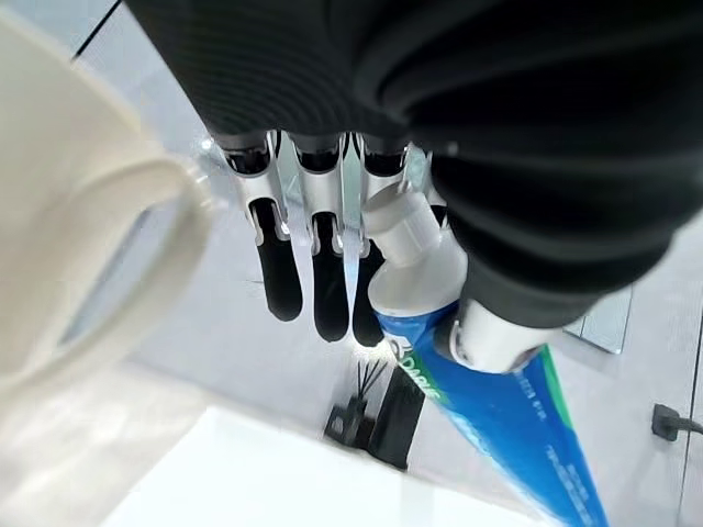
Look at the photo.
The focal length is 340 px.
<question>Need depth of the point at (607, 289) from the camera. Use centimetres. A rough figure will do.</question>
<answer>Roughly 6cm from the viewpoint.</answer>
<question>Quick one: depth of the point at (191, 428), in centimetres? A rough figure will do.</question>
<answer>I'd say 45cm.</answer>
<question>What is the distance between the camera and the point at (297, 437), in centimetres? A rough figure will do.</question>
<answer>Roughly 45cm from the viewpoint.</answer>
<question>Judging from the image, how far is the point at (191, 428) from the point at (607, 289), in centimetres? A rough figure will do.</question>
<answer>It comes to 50cm.</answer>
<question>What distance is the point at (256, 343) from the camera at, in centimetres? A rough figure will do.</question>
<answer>Roughly 49cm.</answer>
